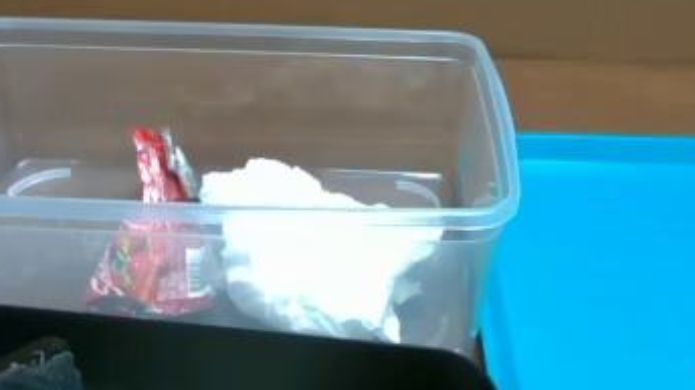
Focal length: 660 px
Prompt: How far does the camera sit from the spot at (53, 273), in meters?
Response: 0.275 m

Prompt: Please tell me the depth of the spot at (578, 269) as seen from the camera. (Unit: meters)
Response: 0.358 m

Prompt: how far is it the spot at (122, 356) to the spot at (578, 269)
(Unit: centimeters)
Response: 23.4 cm

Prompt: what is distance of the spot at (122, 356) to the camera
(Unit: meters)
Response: 0.281 m

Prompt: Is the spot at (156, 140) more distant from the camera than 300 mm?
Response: yes

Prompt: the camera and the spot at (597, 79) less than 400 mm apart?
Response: no

